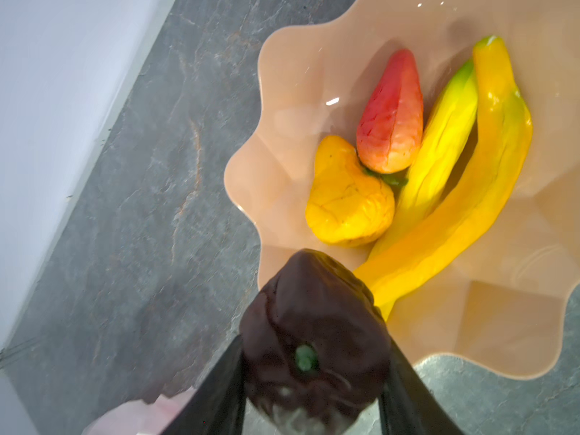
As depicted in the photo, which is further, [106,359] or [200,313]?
[106,359]

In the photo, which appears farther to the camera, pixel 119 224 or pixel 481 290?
pixel 119 224

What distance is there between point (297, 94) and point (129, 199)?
1.000ft

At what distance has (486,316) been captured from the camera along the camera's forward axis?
0.520 ft

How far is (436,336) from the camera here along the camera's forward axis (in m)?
0.173

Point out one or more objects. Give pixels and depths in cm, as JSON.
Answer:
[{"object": "dark fruit", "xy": [309, 312], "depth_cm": 7.9}, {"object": "red strawberry", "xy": [392, 113], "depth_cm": 14.9}, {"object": "banana", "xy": [494, 158], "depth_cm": 13.8}, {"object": "peach-coloured plate", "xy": [523, 339], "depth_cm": 14.0}]

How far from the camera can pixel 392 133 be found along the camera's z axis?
0.152m

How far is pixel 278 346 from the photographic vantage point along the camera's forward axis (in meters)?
0.077

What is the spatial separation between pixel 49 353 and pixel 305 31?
763 millimetres

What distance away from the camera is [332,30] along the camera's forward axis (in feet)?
0.537

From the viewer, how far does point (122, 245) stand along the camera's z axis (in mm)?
397

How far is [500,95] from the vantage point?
0.129 metres

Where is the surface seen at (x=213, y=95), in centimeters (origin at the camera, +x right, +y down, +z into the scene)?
(-8.4, -12.9, 27.8)

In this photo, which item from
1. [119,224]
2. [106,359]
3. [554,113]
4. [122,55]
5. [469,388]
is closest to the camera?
[554,113]

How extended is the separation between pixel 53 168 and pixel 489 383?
595mm

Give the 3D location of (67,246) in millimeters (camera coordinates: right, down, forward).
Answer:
(-387, 46, 467)

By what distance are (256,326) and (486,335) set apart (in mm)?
164

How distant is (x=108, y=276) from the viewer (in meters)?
0.428
